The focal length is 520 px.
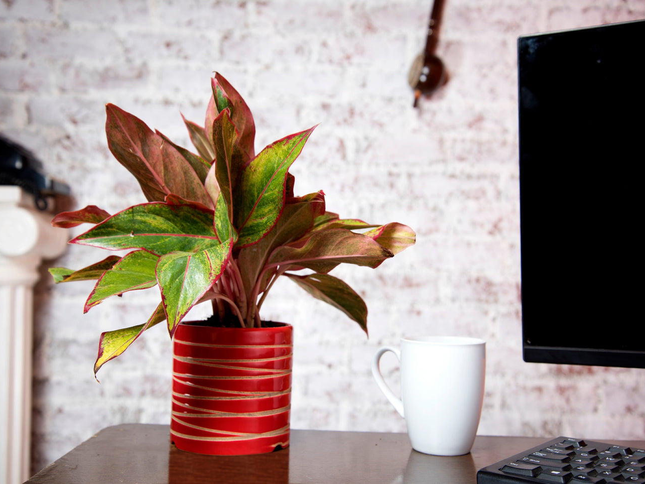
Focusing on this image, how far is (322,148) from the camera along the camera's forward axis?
1.18m

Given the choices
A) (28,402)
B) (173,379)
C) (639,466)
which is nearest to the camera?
(639,466)

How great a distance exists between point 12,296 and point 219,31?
2.35 ft

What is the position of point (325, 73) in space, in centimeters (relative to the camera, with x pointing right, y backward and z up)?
(1, -119, 38)

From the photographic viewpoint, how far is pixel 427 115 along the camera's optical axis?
1195 millimetres

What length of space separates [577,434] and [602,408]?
8 cm

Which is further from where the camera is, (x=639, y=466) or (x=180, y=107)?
(x=180, y=107)

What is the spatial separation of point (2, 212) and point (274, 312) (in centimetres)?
58

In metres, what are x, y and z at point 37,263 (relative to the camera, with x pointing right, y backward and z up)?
(-0.61, -1.12, -0.05)

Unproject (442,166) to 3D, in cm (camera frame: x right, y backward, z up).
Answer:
(27, -119, 17)

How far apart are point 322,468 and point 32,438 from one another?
88cm

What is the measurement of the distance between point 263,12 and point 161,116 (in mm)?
330

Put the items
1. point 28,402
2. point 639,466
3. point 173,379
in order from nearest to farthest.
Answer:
point 639,466
point 173,379
point 28,402

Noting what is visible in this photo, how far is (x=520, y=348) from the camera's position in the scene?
1147mm

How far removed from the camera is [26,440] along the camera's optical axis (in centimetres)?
109

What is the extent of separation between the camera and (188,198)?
570 millimetres

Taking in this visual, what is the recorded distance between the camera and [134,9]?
1186mm

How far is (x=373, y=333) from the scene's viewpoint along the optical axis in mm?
1157

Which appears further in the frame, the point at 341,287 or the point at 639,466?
the point at 341,287

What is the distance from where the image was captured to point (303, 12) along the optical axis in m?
1.19

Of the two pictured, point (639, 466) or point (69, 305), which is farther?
point (69, 305)

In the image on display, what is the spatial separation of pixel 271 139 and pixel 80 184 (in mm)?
437

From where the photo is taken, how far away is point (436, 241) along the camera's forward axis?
1.18m
